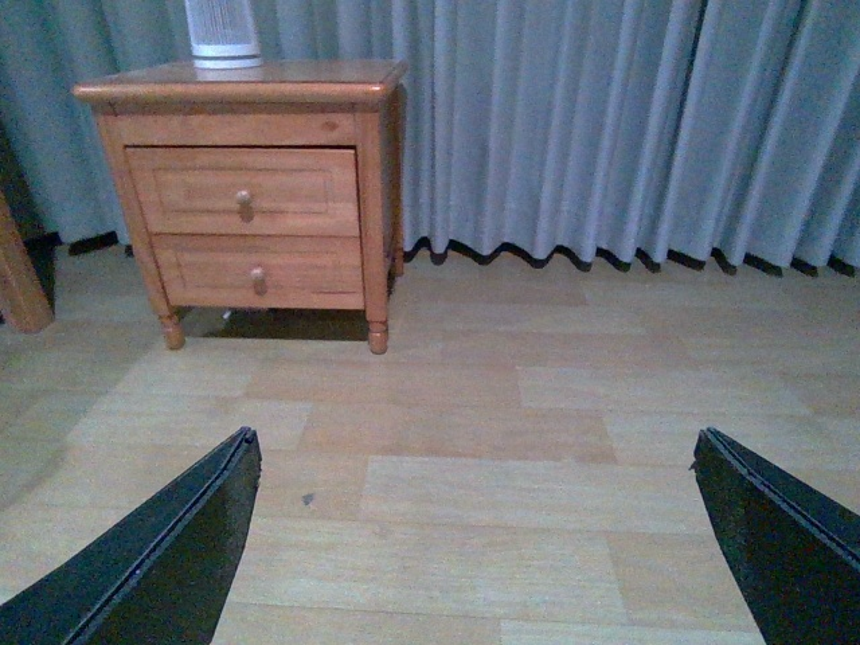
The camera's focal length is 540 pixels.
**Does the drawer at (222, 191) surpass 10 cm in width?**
yes

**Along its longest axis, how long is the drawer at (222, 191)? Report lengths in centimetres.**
37.3 cm

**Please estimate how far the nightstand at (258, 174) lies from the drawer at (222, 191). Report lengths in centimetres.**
7.1 cm

